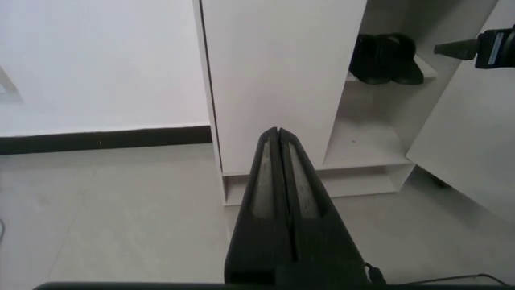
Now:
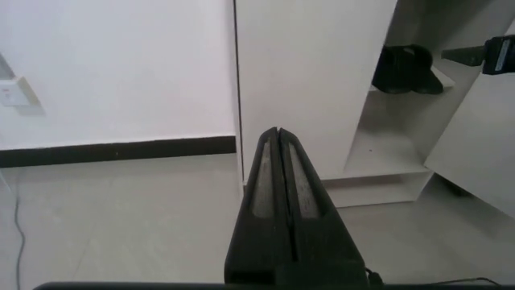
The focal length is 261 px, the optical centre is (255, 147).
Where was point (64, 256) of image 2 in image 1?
[45, 245]
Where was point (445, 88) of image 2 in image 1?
[427, 78]
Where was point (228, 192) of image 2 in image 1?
[211, 182]
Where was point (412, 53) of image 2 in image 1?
[397, 42]
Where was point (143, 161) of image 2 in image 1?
[127, 150]
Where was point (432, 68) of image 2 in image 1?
[415, 58]
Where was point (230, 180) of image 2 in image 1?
[213, 170]
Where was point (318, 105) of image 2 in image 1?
[293, 95]
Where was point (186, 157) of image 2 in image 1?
[170, 146]
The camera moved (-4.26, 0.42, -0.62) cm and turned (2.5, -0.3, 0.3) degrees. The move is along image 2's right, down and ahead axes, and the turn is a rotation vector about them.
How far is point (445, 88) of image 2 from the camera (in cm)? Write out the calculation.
Same point in image 1: (427, 78)
Lens distortion: small
With the camera's turn undone = (427, 78) rotated by (-2.5, 0.3, -0.3) degrees = (427, 89)
Disparity in x = 427 − 445 = -18 px
Pixels from centre = 427 − 255 = 172 px
Depth = (focal length × move right − pixels from centre × move ahead) ÷ disparity = (261 × (-4.26) − 172 × (-0.62)) ÷ (-18) = (-1111.86 − (-106.64)) ÷ (-18) = -1005.22 ÷ (-18) = 55.8 cm
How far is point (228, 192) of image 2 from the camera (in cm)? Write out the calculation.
Same point in image 1: (211, 182)
Lens distortion: small
With the camera's turn undone = (211, 182) rotated by (-2.5, 0.3, -0.3) degrees = (212, 194)
Disparity in x = 212 − 228 = -16 px
Pixels from centre = 212 − 255 = -43 px
Depth = (focal length × move right − pixels from centre × move ahead) ÷ disparity = (261 × (-4.26) − (-43) × (-0.62)) ÷ (-16) = (-1111.86 − 26.66) ÷ (-16) = -1138.52 ÷ (-16) = 71.2 cm
